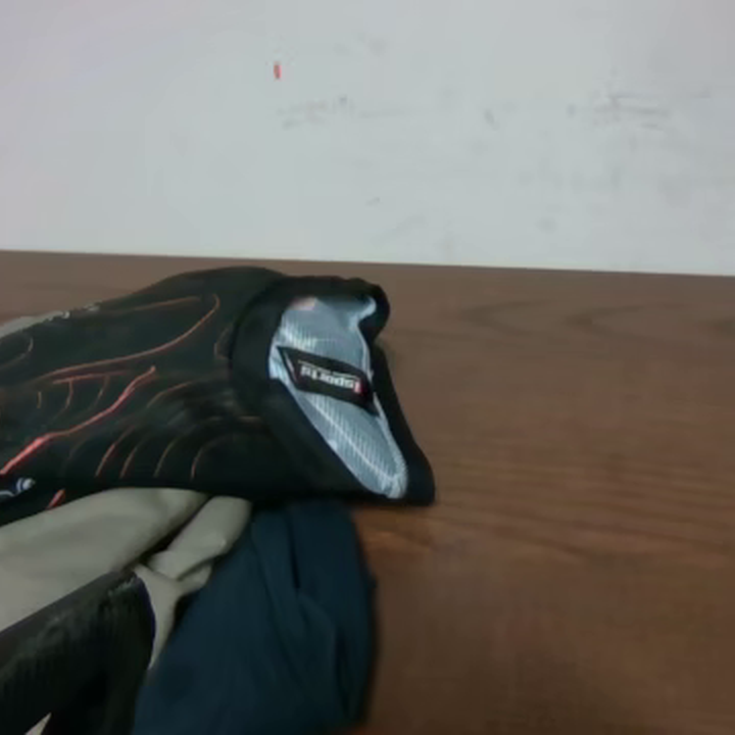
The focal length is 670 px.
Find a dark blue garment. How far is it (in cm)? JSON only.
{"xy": [264, 664], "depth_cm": 22.8}
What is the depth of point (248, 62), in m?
0.539
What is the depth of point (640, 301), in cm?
56.0
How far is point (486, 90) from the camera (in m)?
0.538
